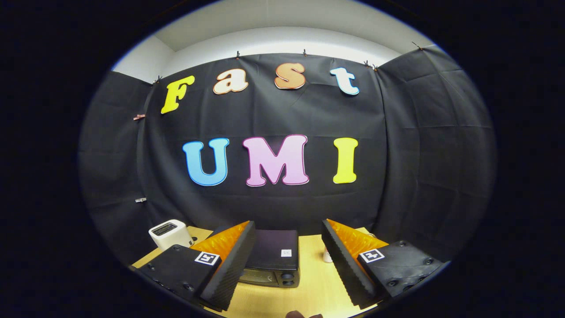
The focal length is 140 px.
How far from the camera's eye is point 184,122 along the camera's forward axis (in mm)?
736

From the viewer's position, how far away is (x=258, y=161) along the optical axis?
0.79 metres

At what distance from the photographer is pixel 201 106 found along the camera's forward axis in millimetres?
732

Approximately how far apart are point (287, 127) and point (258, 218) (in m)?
0.64

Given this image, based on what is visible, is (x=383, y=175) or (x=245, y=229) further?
(x=383, y=175)

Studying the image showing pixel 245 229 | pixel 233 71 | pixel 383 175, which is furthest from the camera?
pixel 383 175

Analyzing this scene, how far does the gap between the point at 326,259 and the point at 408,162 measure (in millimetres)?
812

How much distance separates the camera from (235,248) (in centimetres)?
8.7

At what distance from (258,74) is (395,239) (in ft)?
5.34

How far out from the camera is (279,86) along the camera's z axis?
0.75 meters

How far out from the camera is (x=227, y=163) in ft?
2.57

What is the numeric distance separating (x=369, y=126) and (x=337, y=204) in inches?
24.53

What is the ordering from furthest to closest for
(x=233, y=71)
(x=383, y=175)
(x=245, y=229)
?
1. (x=383, y=175)
2. (x=233, y=71)
3. (x=245, y=229)

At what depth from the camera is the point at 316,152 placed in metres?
0.81

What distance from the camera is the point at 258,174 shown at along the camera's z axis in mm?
795

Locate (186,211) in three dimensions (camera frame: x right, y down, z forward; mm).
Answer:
(-692, 368, 773)

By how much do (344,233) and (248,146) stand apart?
0.74 meters

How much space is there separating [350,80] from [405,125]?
0.51 metres

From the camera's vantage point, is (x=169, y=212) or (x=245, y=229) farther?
(x=169, y=212)

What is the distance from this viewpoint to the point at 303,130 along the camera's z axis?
31.07 inches

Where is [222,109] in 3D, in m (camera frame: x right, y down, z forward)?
(-0.384, -0.379, 0.749)

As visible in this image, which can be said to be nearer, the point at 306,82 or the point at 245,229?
the point at 245,229

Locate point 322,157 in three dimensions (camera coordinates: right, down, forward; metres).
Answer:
(0.207, -0.049, 0.811)
